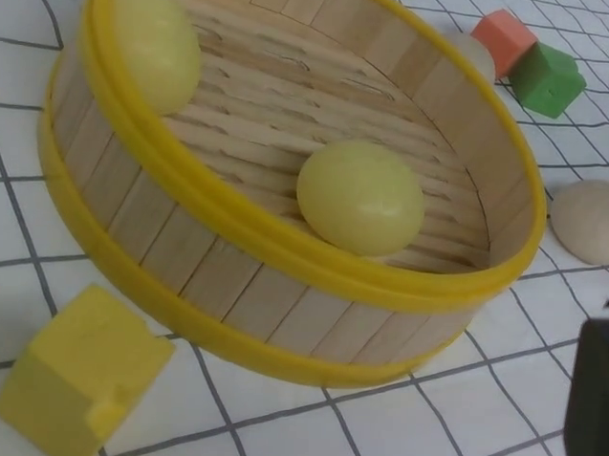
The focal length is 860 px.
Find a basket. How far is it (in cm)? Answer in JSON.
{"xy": [329, 68], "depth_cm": 45.4}
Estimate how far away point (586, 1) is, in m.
0.83
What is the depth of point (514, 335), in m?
0.43
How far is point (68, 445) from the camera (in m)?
0.26
